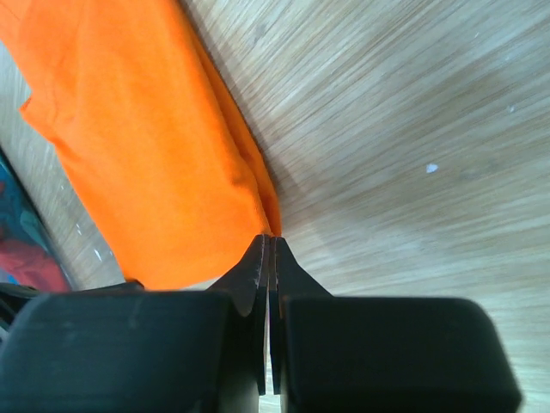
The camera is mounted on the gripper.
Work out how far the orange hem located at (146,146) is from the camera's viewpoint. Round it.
22cm

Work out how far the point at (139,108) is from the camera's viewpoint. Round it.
21cm

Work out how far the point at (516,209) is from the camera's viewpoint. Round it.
11cm

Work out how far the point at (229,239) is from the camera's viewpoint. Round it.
20cm

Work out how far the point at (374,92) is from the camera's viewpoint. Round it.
13cm

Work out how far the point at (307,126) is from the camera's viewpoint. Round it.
15cm

